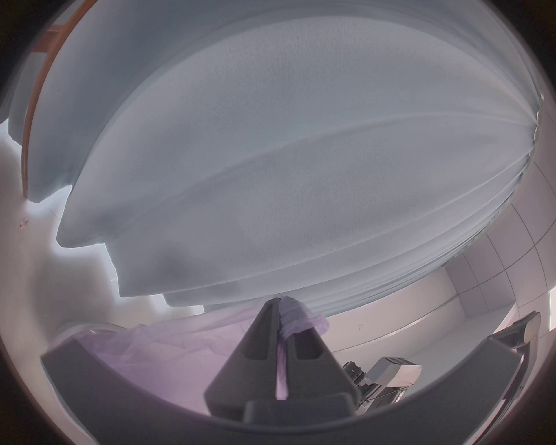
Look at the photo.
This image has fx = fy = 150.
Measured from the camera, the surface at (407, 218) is 168 millimeters away.
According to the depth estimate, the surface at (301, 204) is 189 millimeters from the camera.
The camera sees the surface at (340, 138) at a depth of 176 millimeters.
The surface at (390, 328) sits 1525 millimeters from the camera.
